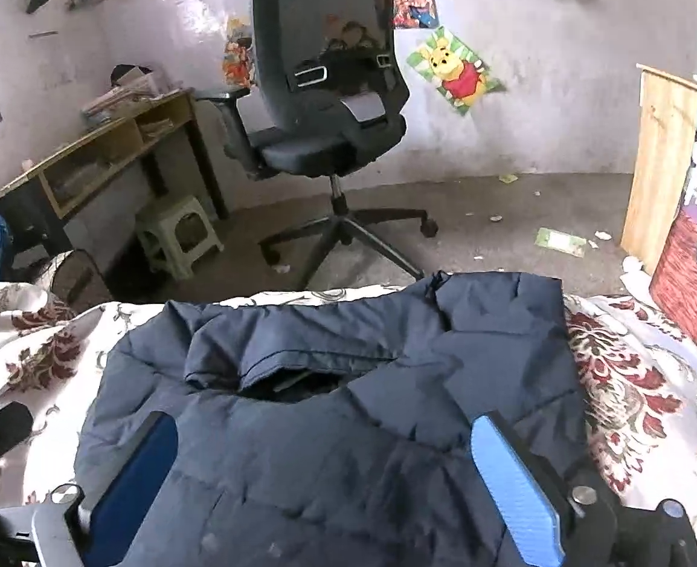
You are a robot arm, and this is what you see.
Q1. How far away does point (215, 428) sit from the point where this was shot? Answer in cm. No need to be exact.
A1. Somewhere near 26 cm.

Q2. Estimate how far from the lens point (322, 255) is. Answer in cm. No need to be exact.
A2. Estimated at 117 cm.

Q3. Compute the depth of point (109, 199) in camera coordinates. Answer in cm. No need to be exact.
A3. Point (109, 199) sits about 141 cm away.

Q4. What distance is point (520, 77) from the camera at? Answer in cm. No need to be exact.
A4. I'd estimate 146 cm.

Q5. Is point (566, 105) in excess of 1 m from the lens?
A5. yep

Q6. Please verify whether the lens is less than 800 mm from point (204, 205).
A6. nope

